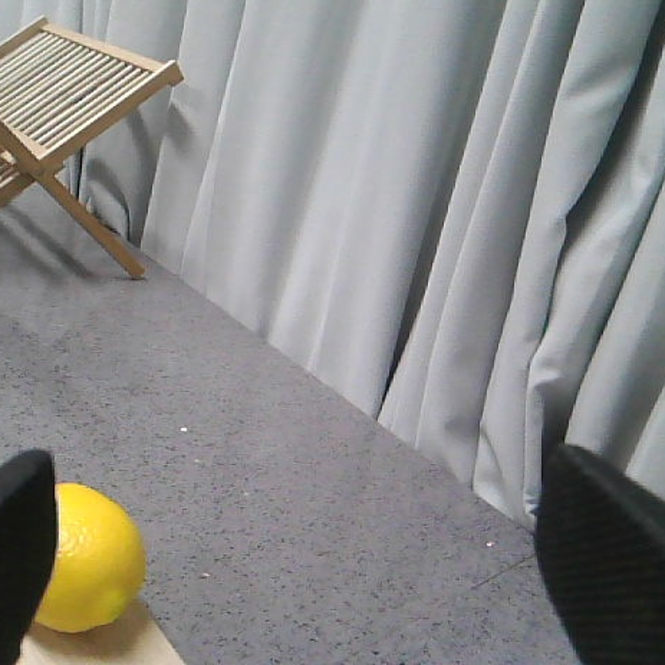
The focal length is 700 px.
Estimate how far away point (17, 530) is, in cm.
8.9
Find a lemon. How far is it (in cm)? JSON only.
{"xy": [98, 570], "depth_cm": 33.5}
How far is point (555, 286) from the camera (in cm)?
53.5
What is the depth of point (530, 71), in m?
0.536
